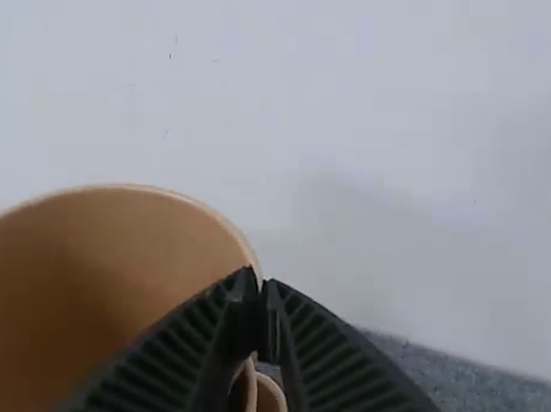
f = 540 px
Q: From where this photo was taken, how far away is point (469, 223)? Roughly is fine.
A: About 33 centimetres.
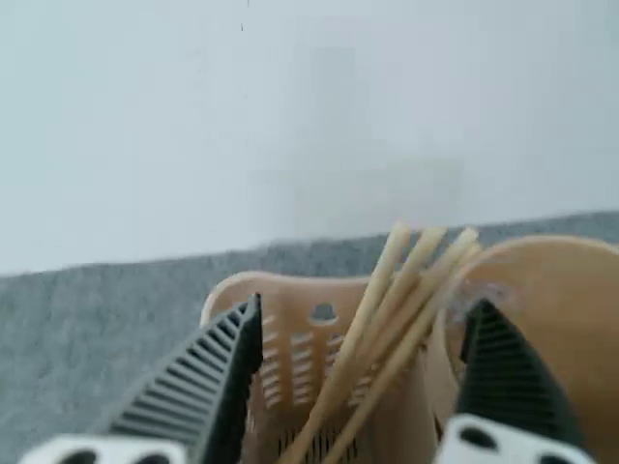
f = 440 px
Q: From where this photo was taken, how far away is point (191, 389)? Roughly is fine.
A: About 9 centimetres.
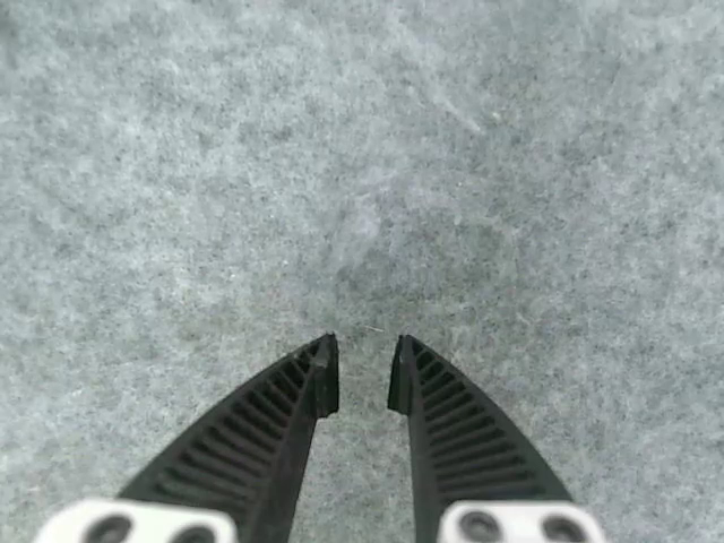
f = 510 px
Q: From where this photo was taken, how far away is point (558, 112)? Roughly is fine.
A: About 15 centimetres.
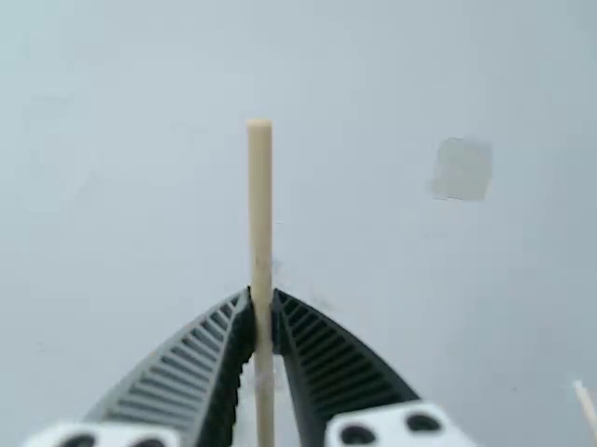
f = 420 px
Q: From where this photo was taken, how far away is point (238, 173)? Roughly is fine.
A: About 38 centimetres.
